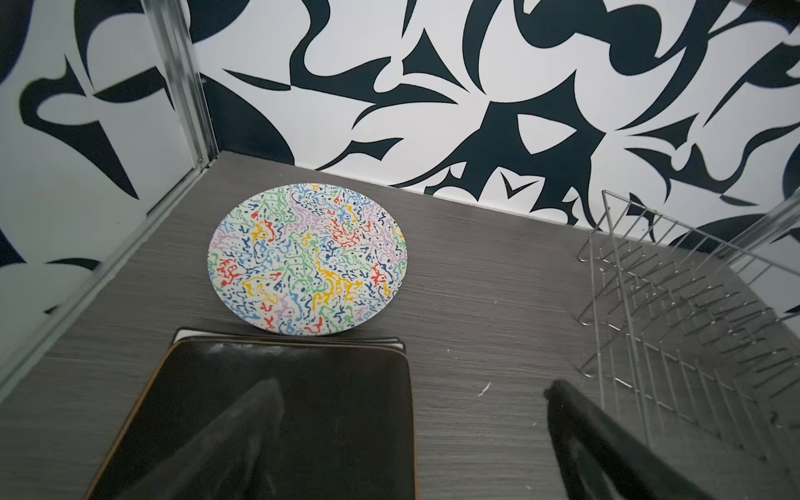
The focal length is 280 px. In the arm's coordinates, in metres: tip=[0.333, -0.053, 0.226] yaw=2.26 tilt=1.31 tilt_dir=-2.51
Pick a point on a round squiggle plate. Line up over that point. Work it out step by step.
Round squiggle plate: at (306, 251)
Where the gripper would land: below the image
Error right in the image: about -0.099 m
Error up in the image: about 0.243 m
Image right, in the arm's axes = (cos(yaw), sin(yaw)) = (cos(2.26), sin(2.26)) = (-0.636, 0.772)
Image up, in the arm's axes = (-sin(yaw), cos(yaw)) = (-0.772, -0.636)
Move = error right * image right + error up * image up = -0.099 * (-0.636, 0.772) + 0.243 * (-0.772, -0.636) = (-0.125, -0.231) m
Target = tip + move = (0.333, -0.053) + (-0.125, -0.231) = (0.208, -0.284) m
Length of the move = sqrt((-0.125)^2 + (-0.231)^2) = 0.263 m
Lined up to begin with (within 0.02 m)? 0.263 >= 0.02, so no
